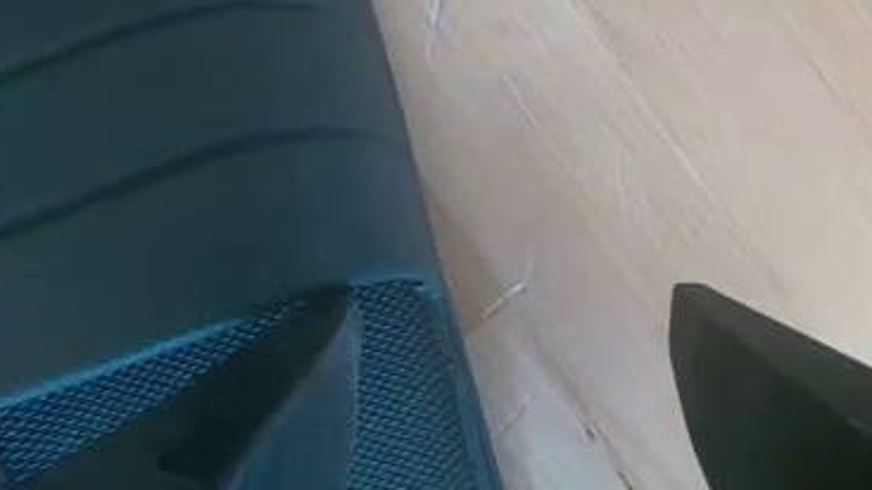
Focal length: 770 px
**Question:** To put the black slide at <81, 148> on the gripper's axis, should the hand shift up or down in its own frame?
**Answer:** Move the gripper up.

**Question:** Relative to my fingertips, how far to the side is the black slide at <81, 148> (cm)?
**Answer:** That's 6.9 cm left.

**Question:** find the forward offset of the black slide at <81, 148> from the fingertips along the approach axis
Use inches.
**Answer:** Close to 0.7 in.

